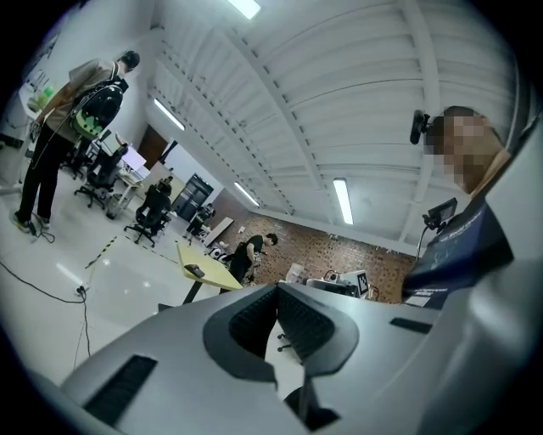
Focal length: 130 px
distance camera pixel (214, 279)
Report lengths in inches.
About 37.9in.
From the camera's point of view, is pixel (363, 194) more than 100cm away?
Yes.
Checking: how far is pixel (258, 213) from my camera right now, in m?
About 5.493m.
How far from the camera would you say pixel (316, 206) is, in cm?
About 342.5cm.
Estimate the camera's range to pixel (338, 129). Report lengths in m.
About 1.426m.
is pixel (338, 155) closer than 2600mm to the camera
Yes.
